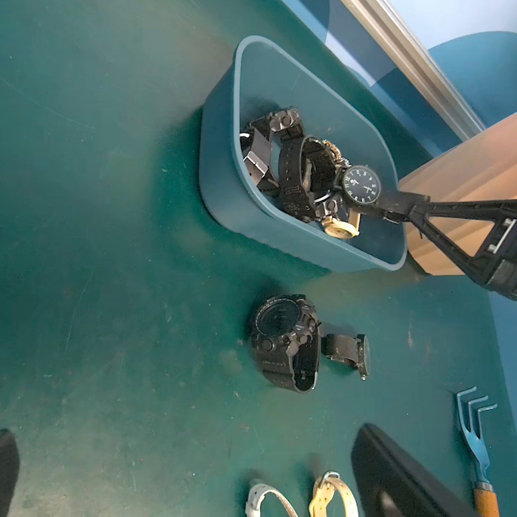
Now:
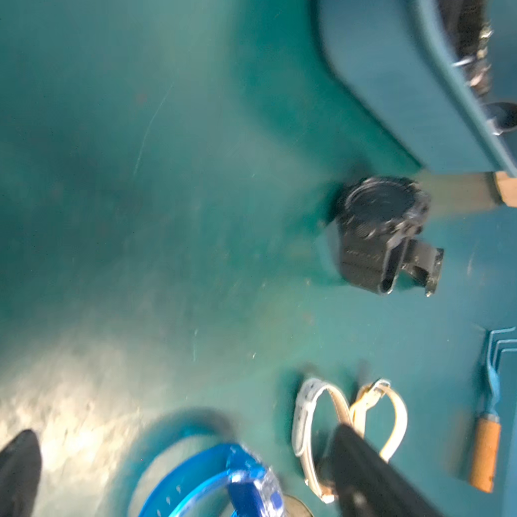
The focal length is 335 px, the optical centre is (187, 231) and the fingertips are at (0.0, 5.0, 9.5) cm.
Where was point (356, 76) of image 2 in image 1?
[238, 228]
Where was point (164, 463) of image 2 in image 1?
out of view
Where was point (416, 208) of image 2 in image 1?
[303, 320]
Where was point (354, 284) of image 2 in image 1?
[281, 387]
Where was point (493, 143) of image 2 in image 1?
[360, 254]
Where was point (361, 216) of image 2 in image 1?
[265, 332]
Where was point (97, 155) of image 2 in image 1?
[35, 343]
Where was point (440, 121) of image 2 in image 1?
[313, 245]
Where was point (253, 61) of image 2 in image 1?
[158, 237]
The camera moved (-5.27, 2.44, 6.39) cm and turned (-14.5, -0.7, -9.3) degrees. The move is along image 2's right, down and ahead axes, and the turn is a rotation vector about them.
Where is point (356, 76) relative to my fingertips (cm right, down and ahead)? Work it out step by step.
Match in image 1: (238, 228)
Lens distortion: small
Without the rotation = (238, 228) rotated by (14.5, 0.7, 9.3) degrees = (251, 151)
Parallax in x = 251 − 356 = -105 px
Pixels from centre = 251 − 187 = 64 px
Depth = (focal length × move right − pixels from centre × move ahead) / parallax = (335 × (-5.27) − 64 × 6.39) / (-105) = (-1765.45 − 408.96) / (-105) = -2174.41 / (-105) = 20.7 cm
Right of the camera ≈ 10.5 cm
Down from the camera ≈ -9.0 cm
Offset = (right, down, depth) − fingertips = (10.5, -9.0, 20.7) − (0.0, 5.0, 9.5) = (10.5, -14.0, 11.2) cm
Would the fingertips close on that exact spot? no
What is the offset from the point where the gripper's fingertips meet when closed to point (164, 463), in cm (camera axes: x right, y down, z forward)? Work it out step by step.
Match in image 1: out of view, so can't triangulate
Depth by eye ≈ 16.7 cm
Right of the camera ≈ -1.1 cm
Down from the camera ≈ 10.8 cm
Offset = (right, down, depth) − fingertips = (-1.1, 10.8, 16.7) − (0.0, 5.0, 9.5) = (-1.1, 5.8, 7.2) cm
Would the fingertips close on that exact spot? no
